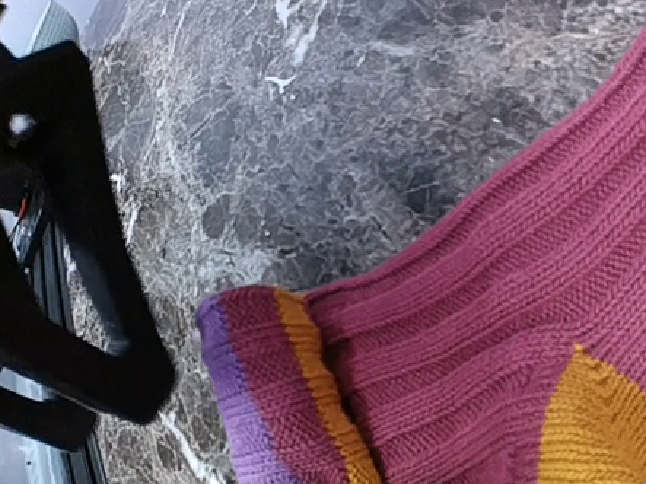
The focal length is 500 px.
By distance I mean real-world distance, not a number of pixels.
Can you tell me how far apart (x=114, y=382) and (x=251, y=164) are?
0.298 feet

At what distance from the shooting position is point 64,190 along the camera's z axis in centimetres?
9.2

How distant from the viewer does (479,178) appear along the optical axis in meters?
0.10

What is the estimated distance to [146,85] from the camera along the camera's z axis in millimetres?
266

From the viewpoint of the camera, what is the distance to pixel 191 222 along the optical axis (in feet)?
0.60

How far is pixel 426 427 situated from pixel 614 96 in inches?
2.65

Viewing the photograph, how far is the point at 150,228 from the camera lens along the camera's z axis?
0.21 metres

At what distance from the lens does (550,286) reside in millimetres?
76

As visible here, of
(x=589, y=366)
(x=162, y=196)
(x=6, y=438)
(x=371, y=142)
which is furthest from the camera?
(x=6, y=438)

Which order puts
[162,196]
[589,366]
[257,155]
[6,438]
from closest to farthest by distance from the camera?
1. [589,366]
2. [257,155]
3. [162,196]
4. [6,438]

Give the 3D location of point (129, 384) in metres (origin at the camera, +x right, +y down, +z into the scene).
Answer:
(-0.039, 0.028, 0.092)

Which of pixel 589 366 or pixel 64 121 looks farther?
pixel 64 121

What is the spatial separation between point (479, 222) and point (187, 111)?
0.528ft

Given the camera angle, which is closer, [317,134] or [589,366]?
[589,366]

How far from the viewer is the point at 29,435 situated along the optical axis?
10.6 cm

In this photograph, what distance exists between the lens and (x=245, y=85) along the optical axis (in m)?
0.18

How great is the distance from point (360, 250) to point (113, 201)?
57mm

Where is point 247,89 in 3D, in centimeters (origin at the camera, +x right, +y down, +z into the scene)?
(-2.7, -5.6, 17.6)

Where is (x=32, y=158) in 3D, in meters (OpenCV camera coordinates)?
(-0.060, -0.018, 0.092)

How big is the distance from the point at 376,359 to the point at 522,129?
0.179 feet

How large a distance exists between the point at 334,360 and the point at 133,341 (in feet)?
0.14

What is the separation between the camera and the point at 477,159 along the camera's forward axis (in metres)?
0.10
